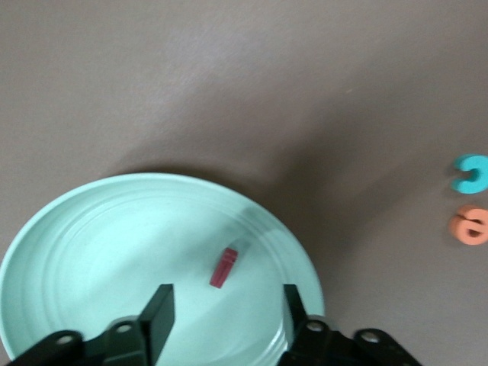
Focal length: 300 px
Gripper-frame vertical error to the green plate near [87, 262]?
Up: 11 millimetres.
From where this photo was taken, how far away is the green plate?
Approx. 190 millimetres.
